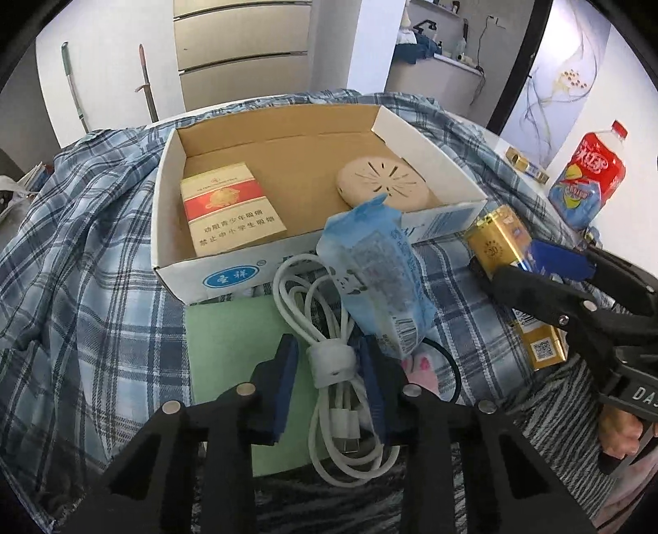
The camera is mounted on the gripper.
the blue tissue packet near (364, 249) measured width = 39 mm
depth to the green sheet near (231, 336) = 122 mm
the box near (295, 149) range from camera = 238 mm
